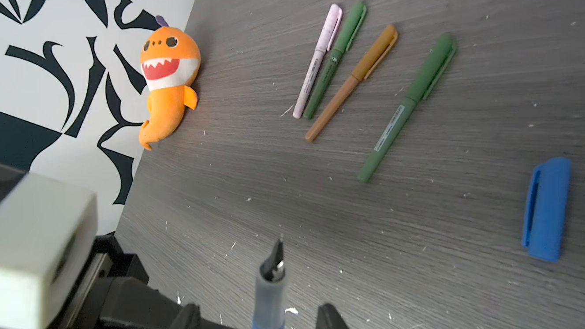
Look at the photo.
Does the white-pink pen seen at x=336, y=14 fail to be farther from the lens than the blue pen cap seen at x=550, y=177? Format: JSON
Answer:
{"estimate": "no"}
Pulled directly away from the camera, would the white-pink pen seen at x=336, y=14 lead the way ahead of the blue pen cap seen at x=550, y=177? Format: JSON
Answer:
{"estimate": "yes"}
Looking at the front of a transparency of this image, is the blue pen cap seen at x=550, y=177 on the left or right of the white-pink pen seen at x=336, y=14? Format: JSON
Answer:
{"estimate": "right"}
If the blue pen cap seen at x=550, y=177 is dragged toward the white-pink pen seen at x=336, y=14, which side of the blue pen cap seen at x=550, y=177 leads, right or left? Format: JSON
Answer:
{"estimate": "left"}
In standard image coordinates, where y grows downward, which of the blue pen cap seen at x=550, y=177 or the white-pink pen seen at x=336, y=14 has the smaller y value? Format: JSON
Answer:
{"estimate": "the white-pink pen"}
